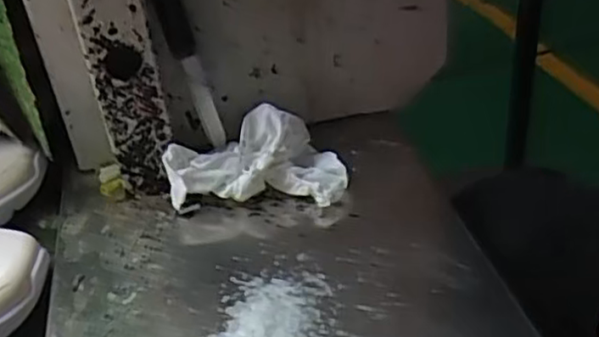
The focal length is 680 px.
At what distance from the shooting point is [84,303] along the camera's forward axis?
369 millimetres

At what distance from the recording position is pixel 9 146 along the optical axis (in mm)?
465

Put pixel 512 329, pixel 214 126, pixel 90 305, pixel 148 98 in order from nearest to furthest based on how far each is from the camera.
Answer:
pixel 512 329 → pixel 90 305 → pixel 148 98 → pixel 214 126

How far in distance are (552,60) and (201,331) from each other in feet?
5.904

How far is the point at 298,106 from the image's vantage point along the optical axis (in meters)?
0.486

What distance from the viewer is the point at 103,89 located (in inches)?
15.62

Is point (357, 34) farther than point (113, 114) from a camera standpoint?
Yes

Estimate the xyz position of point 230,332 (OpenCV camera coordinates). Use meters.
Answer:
(-0.035, 0.082, 0.341)

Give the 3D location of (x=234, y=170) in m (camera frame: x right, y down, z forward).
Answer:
(-0.040, 0.001, 0.420)

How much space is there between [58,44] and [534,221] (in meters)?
0.318

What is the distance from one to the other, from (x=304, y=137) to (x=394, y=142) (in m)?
0.069

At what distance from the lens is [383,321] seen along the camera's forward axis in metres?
0.343

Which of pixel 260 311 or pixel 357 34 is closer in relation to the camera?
pixel 260 311

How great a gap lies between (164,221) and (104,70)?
3.92 inches

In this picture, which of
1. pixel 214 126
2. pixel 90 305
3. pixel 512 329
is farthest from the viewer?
pixel 214 126

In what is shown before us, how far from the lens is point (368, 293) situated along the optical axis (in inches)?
14.15

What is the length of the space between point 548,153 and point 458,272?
1335mm

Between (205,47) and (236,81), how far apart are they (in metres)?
0.035

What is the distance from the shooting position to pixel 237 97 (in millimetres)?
468

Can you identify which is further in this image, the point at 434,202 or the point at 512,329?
the point at 434,202

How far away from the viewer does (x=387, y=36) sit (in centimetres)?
46.9

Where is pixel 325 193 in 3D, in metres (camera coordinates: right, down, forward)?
(0.015, 0.015, 0.411)

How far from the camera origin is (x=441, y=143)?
4.919ft
